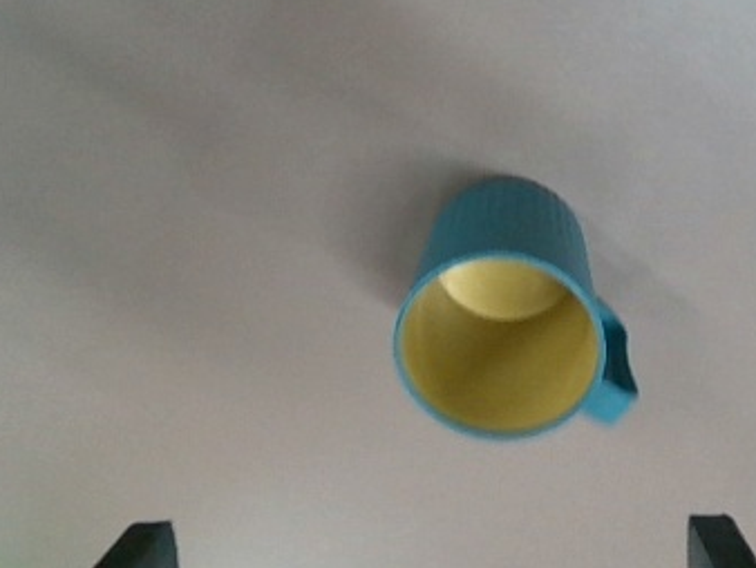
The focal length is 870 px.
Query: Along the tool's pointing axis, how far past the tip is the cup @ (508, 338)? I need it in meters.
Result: Roughly 0.239m.
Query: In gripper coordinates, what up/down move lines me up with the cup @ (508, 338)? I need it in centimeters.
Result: Down 2.4cm.
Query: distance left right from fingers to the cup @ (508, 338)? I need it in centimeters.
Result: Right 2.1cm.
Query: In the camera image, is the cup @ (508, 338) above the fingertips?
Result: Yes.
